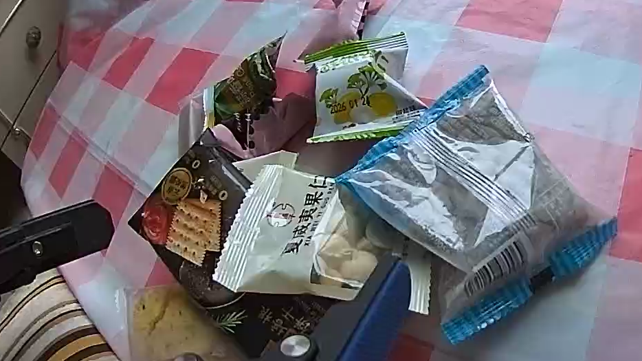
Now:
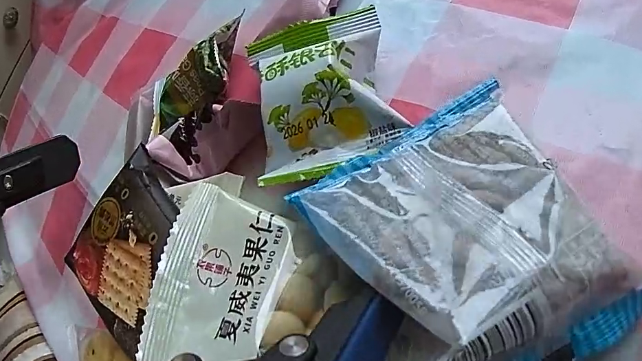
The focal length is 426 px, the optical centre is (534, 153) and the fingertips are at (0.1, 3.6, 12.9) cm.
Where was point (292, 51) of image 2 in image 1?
[341, 56]
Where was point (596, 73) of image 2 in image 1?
[567, 74]
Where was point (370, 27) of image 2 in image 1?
[399, 46]
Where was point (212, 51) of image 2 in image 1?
[265, 61]
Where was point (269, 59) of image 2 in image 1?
[323, 61]
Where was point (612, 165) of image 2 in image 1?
[579, 137]
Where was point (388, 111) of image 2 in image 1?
[410, 97]
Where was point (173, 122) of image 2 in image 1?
[228, 117]
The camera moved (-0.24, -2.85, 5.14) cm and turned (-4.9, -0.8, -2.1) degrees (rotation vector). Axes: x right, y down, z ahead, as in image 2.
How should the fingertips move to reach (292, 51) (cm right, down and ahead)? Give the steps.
Match in image 1: (341, 56)
Lens distortion: too large to triangulate
Estimated depth ≈ 13.7 cm
Right of the camera ≈ -9.0 cm
Down from the camera ≈ -3.8 cm
Offset = (right, down, depth) - fingertips = (-9.0, -3.8, 13.7) - (0.1, 3.6, 12.9) = (-9.1, -7.4, 0.8) cm
If I closed now, would that point be between the fingertips? no
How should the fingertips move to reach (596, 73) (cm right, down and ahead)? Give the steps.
Match in image 1: (567, 74)
Lens distortion: small
Without the rotation = (567, 74) rotated by (4.9, 0.8, 2.1) degrees = (577, 37)
Shift in y = 37 - 73 = -36 px
Pixels from centre = 37 - 153 = -116 px
Depth = (focal length * move down - pixels from centre * move ahead) / shift = (426 * (-2.85) - (-116) * 5.14) / (-36) = (-1214.1 - (-596.24)) / (-36) = -617.86 / (-36) = 17.2 cm
Right of the camera = (x - centre x) * depth / focal length = (596 - 534) * 17.2 / 426 = 2.5 cm
Down from the camera = (y - centre y) * depth / focal length = (73 - 153) * 17.2 / 426 = -3.2 cm
Offset = (right, down, depth) - fingertips = (2.5, -3.2, 17.2) - (0.1, 3.6, 12.9) = (2.4, -6.8, 4.3) cm
If I closed now, would that point be between the fingertips? no
